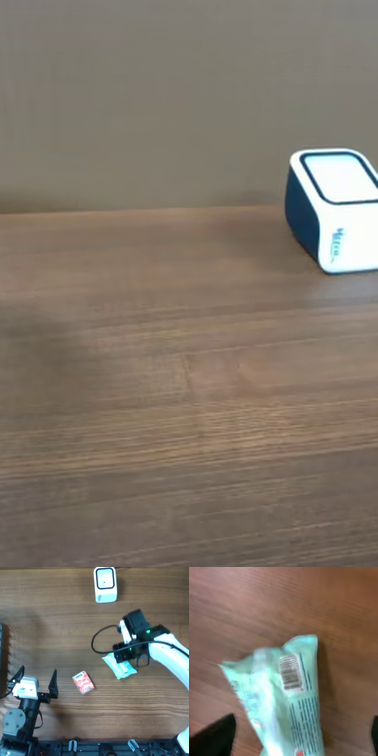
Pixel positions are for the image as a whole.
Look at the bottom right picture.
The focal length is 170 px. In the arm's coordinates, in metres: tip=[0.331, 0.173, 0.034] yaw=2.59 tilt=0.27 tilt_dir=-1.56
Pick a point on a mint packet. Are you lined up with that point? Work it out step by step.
Mint packet: at (286, 704)
Spot straight below the gripper: (307, 706)
Error right in the picture: about -0.014 m
Error up in the picture: about 0.001 m
Picture right, in the arm's axes = (cos(yaw), sin(yaw)) = (cos(2.59), sin(2.59)) = (-0.852, 0.524)
Picture up, in the arm's axes = (-sin(yaw), cos(yaw)) = (-0.524, -0.852)
Move = error right * picture right + error up * picture up = -0.014 * (-0.852, 0.524) + 0.001 * (-0.524, -0.852) = (0.011, -0.008) m
Goal = tip + move = (0.331, 0.173) + (0.011, -0.008) = (0.342, 0.165) m
Length of the move = sqrt(0.011^2 + (-0.008)^2) = 0.014 m
Lined up (within 0.02 m)? 0.014 < 0.02, so yes
